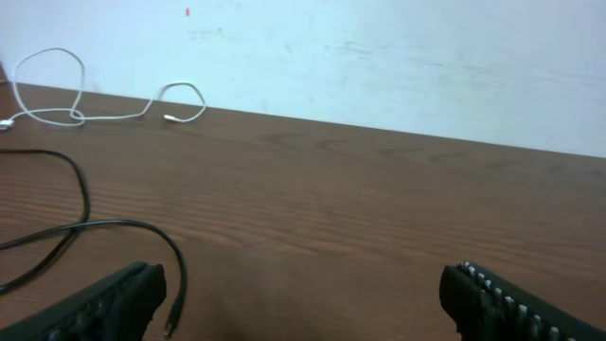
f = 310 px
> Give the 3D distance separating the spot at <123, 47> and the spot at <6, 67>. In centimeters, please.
23.7 centimeters
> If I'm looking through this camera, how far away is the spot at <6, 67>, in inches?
22.6 inches
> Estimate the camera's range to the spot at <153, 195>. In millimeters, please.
366 millimeters
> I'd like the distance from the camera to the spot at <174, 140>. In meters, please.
0.480 meters
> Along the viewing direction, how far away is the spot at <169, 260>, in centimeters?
29.1 centimeters
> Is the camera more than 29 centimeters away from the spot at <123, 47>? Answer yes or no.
yes
